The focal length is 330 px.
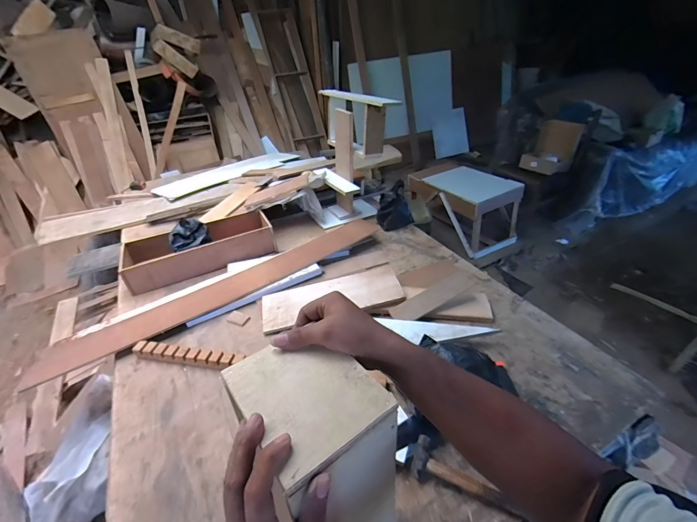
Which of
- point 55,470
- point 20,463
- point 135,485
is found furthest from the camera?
point 20,463

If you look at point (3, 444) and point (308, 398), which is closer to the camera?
point (308, 398)

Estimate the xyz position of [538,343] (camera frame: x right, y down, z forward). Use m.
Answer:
(0.539, 0.235, 0.948)

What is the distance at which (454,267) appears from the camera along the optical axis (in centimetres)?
126.0

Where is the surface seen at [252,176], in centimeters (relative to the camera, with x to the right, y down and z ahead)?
(-54.5, -48.2, 190.3)

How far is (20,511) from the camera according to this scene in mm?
685

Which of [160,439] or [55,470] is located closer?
[160,439]

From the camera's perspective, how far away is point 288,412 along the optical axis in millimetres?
320

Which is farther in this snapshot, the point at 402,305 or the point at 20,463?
the point at 20,463

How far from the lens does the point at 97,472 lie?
910 millimetres

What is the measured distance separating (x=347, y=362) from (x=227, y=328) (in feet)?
2.590

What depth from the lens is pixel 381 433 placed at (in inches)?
12.84

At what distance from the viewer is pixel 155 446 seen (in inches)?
30.24

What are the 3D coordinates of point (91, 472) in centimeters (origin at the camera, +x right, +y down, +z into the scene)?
(-69.8, 57.6, 90.6)

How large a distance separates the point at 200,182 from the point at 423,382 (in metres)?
2.003

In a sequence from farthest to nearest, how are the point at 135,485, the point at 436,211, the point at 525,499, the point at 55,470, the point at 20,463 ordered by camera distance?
the point at 436,211
the point at 20,463
the point at 55,470
the point at 135,485
the point at 525,499

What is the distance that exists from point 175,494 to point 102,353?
492mm

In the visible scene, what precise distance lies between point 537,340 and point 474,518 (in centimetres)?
51.5

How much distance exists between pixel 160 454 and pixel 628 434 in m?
1.095

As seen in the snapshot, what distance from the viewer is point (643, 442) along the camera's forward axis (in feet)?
2.702

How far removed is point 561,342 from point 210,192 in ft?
5.739

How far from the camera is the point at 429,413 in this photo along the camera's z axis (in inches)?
14.90

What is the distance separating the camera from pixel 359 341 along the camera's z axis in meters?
0.368
